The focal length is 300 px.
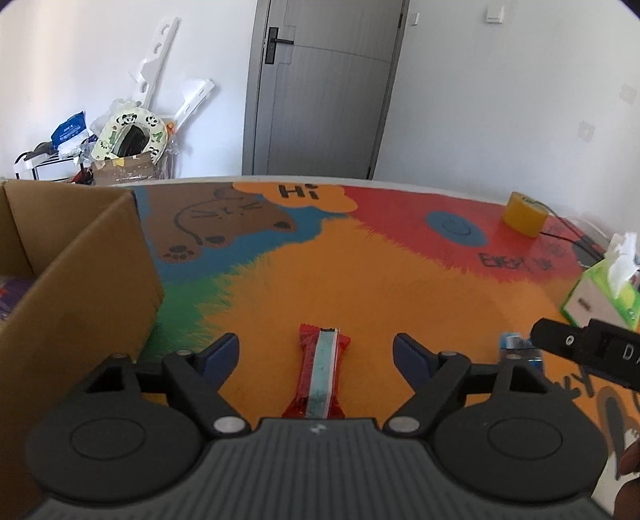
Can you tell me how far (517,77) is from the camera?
68.8 centimetres

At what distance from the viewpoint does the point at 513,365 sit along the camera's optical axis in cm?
8.2

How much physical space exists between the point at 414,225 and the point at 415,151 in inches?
48.51

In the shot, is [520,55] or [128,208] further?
[520,55]

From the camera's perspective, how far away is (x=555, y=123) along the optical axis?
59.5 centimetres

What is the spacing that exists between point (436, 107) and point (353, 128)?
63.4cm

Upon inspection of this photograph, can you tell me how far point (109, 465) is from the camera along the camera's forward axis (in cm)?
3.8

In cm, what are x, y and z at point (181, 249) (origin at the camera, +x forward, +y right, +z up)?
(25.7, -12.6, 1.6)

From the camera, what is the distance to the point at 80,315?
9.3 cm

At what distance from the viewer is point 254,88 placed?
1.421 metres

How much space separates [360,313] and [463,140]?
1131 mm

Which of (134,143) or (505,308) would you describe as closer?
(505,308)

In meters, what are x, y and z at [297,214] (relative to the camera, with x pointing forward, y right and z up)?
(0.334, -0.024, 0.060)

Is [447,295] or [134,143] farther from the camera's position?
[134,143]

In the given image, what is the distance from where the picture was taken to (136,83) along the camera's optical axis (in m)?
1.197

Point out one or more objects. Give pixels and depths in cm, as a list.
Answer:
- red snack bar (319,374): 15.8 cm
- cardboard box (80,288): 9.3 cm
- bench (360,280): 25.7 cm

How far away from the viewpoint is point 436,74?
112.8 centimetres

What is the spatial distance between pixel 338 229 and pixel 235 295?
0.143 meters
